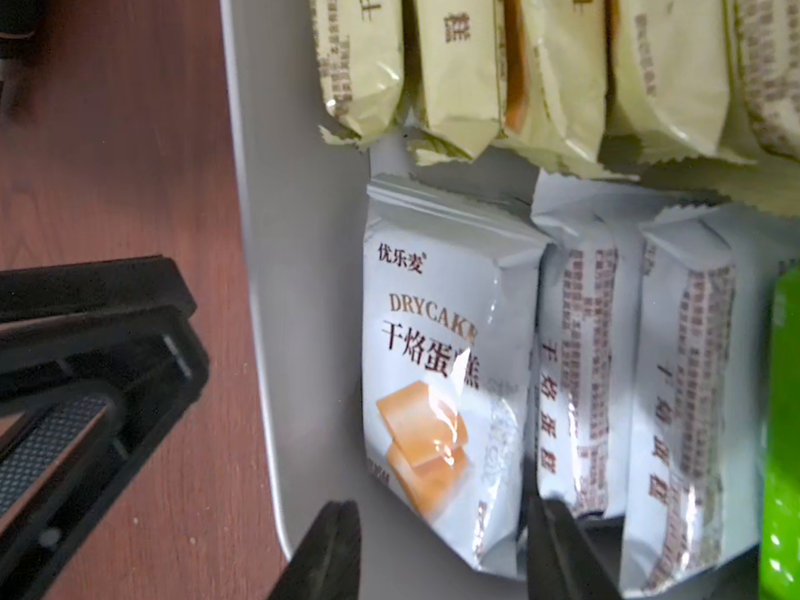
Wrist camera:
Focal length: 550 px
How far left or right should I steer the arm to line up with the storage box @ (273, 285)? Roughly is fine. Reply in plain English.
Estimate: 4 cm left.
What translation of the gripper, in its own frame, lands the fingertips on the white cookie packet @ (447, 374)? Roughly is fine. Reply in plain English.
0 cm left, 1 cm up and 3 cm forward.
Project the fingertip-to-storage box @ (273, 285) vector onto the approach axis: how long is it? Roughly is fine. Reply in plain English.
I'd say 4 cm.
